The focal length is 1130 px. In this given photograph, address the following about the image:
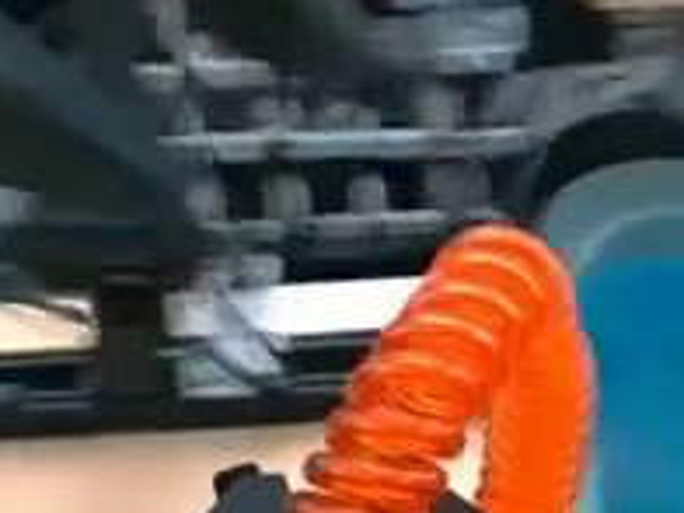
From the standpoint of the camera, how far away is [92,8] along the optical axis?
0.871 ft

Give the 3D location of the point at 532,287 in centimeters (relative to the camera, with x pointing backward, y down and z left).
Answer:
(-9.8, 0.3, -1.6)

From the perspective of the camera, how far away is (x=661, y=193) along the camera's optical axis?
0.532 metres

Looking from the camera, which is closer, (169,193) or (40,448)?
(169,193)

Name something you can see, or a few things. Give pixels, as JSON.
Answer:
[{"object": "orange ring band", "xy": [378, 458]}]

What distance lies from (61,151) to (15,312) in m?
0.579

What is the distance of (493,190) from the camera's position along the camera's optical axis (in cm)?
236.6

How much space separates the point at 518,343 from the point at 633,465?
201 millimetres

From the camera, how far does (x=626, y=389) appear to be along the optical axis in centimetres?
28.3

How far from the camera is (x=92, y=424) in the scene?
0.628 meters

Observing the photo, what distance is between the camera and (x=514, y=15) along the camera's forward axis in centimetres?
222.2

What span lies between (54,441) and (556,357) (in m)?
0.565

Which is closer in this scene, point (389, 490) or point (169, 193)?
point (389, 490)

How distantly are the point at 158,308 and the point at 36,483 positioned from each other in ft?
0.386

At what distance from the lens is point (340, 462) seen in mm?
90

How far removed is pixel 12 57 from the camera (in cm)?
20.0

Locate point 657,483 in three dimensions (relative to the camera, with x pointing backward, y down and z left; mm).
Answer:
(-268, 53, -72)
